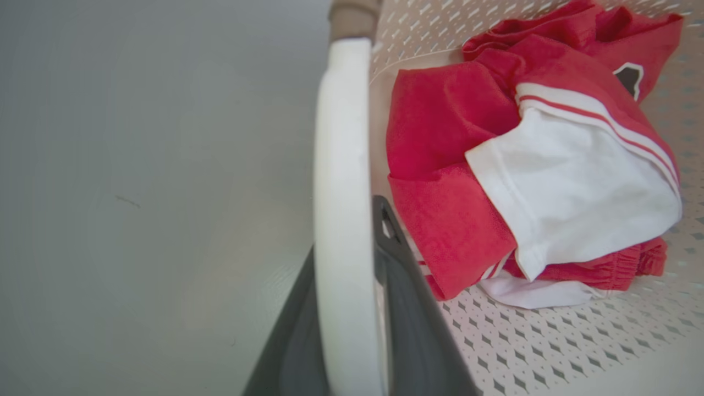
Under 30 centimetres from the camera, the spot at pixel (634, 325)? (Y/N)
Y
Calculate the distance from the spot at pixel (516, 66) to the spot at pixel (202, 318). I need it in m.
0.28 metres
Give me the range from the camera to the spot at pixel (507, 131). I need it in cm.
14 centimetres
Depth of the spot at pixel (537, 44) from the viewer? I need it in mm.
143 millimetres
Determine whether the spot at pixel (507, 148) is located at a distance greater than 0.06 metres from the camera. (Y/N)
Y
